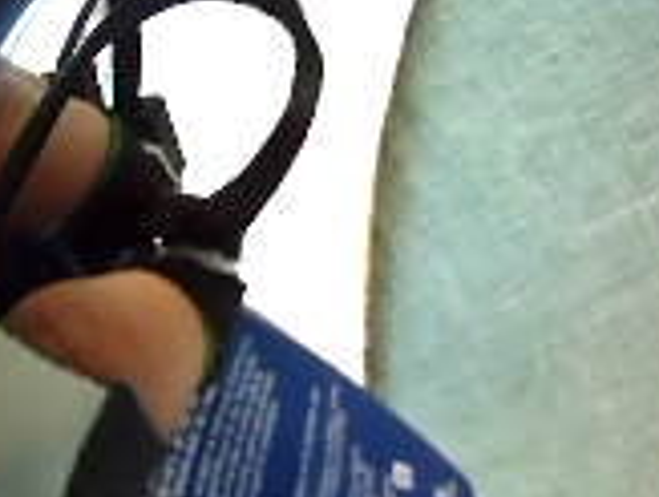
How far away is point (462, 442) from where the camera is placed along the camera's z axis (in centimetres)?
12.8

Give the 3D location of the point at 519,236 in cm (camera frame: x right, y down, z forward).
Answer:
(6.7, -0.6, 10.7)

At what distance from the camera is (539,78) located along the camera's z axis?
9.7 cm

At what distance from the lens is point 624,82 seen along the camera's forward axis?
2.99 inches

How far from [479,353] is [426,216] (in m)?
0.061

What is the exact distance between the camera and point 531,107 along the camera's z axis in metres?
0.100

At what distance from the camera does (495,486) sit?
4.66 inches

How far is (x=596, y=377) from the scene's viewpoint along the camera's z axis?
3.45 inches

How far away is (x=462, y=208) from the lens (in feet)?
0.394

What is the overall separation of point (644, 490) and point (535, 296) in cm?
11.1

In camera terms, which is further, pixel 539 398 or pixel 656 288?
pixel 539 398

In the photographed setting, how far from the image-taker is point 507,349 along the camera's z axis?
112 mm

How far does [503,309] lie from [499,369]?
0.087ft

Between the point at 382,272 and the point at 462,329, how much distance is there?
0.044 metres

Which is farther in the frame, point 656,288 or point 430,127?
point 430,127

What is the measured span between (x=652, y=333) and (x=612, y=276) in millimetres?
27

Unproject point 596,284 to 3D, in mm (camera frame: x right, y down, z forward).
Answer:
(91, 9, 88)

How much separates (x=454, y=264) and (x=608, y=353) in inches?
2.77

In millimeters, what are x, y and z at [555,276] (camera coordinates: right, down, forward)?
(79, 8, 98)

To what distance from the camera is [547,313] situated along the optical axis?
101 millimetres

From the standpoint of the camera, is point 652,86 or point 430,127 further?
point 430,127
